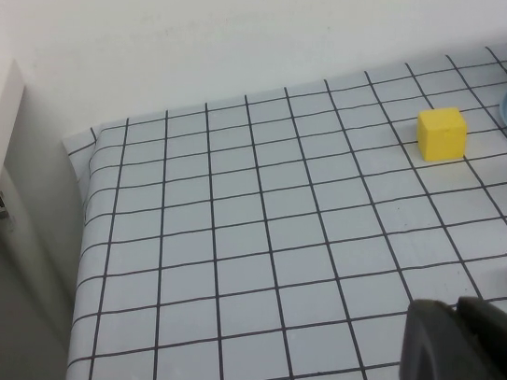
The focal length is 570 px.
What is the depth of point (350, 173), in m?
0.582
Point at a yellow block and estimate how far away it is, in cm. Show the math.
Location: (440, 127)
Endpoints: (442, 108), (442, 160)
Span in pixels = 160 − 108 = 52 px
Physical span ≈ 5.1 cm
Depth = focal length × physical span ÷ span in pixels = 570 × 5.1 ÷ 52 = 55.9 cm
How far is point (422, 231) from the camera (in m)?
0.505
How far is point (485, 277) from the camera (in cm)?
45.5
